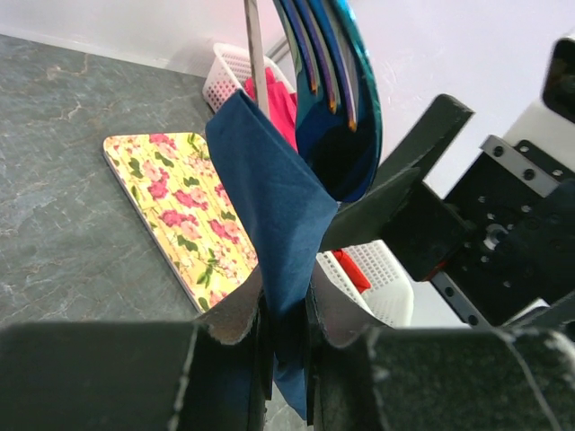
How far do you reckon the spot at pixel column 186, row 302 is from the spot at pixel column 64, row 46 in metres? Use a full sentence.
The 3D distance between the spot at pixel column 186, row 302 and the spot at pixel column 64, row 46 comes to 0.434 meters.
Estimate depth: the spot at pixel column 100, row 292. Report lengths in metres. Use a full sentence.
From where the picture was taken, the spot at pixel column 100, row 292 is about 0.392 meters away.
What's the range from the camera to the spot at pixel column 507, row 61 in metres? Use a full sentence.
Along the camera's viewing axis, the spot at pixel column 507, row 61 is 0.690 meters out.
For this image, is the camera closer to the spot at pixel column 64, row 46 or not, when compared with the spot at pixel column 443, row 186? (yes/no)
yes
